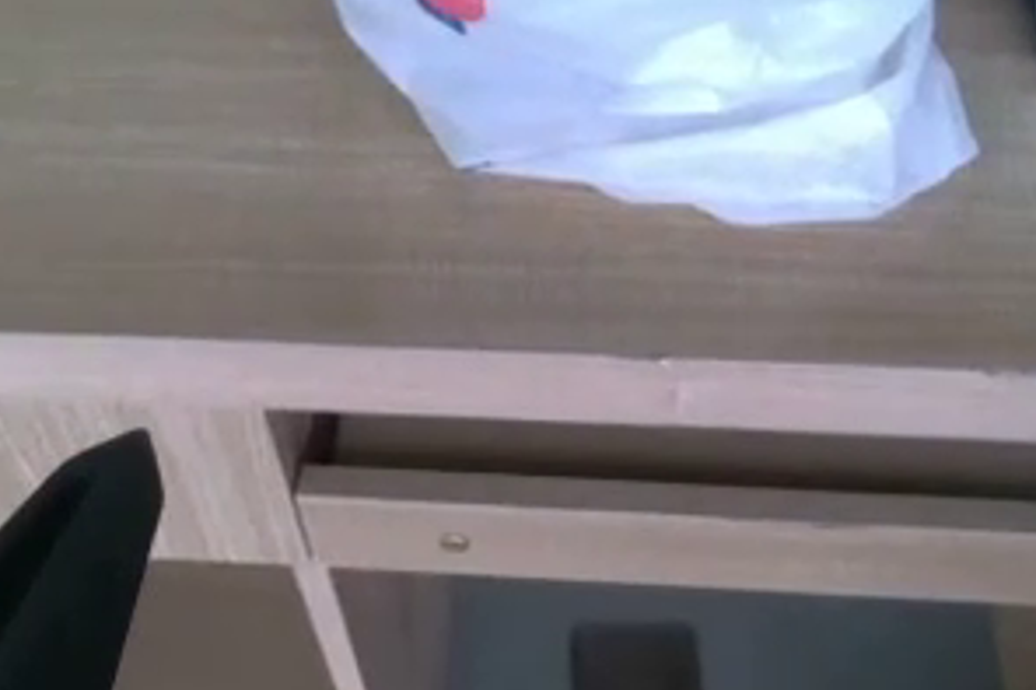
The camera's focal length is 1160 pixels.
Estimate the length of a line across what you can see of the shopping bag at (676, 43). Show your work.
Real size ≈ 14.1 cm
Edge pixels: (355, 43), (936, 43)
Size in the image = 936 − 355 = 581 px
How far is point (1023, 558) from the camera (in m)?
0.369
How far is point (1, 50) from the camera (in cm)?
35.1
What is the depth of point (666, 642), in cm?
92.0
